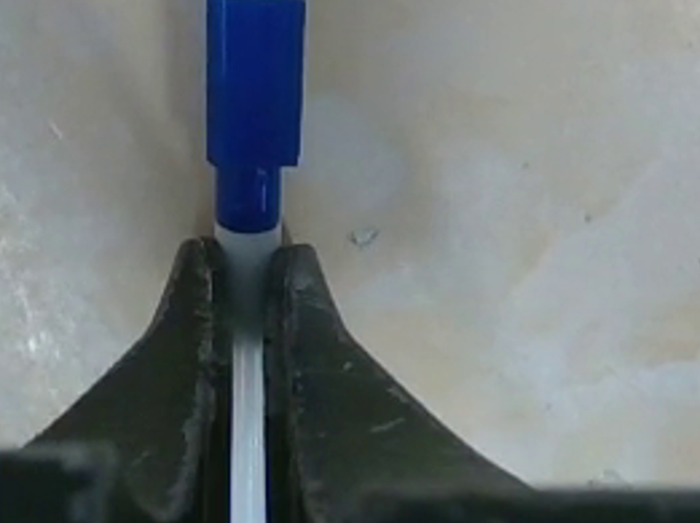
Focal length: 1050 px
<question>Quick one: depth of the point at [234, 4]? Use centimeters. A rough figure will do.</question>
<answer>12 centimeters.</answer>
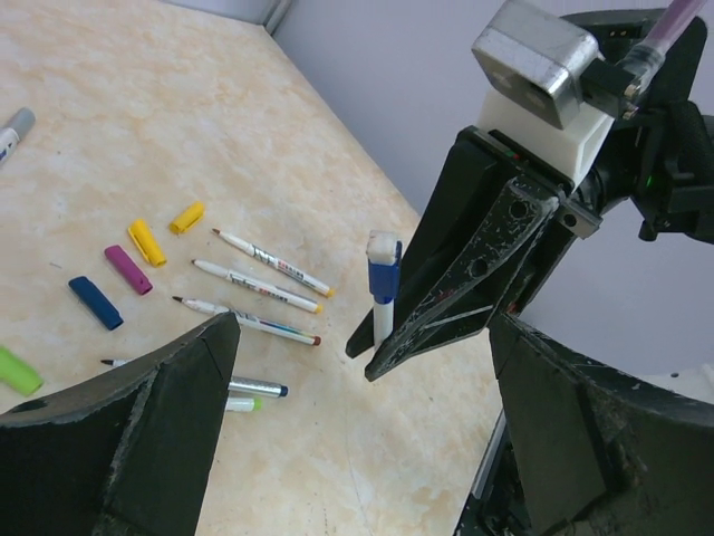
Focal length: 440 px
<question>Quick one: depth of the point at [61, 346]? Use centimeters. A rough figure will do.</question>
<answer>27 centimeters.</answer>
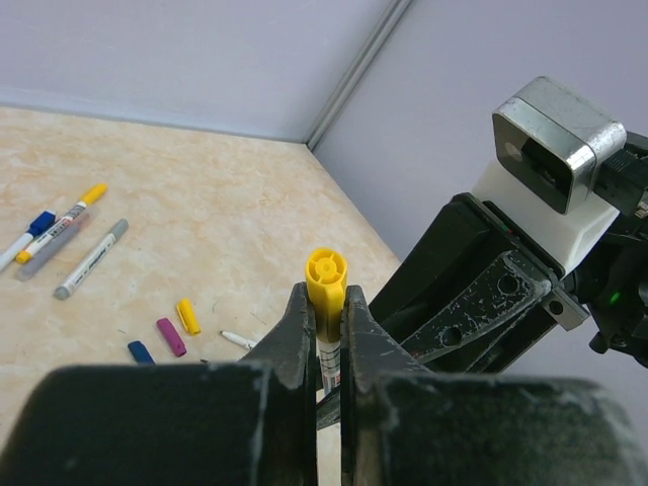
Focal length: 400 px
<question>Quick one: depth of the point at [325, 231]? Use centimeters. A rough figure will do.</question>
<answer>70 centimeters.</answer>
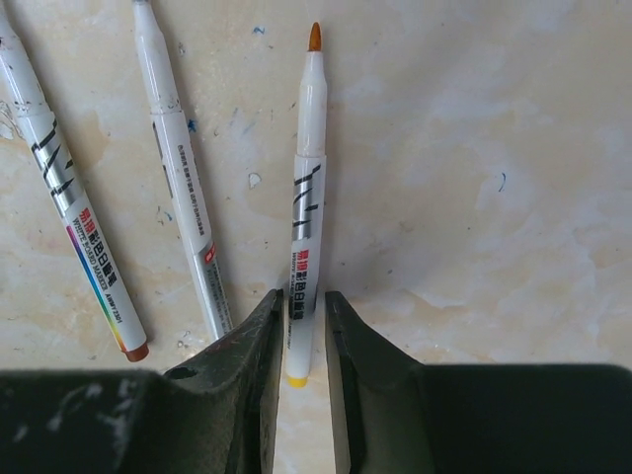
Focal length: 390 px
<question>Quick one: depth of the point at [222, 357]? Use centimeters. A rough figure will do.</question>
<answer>8 centimeters.</answer>
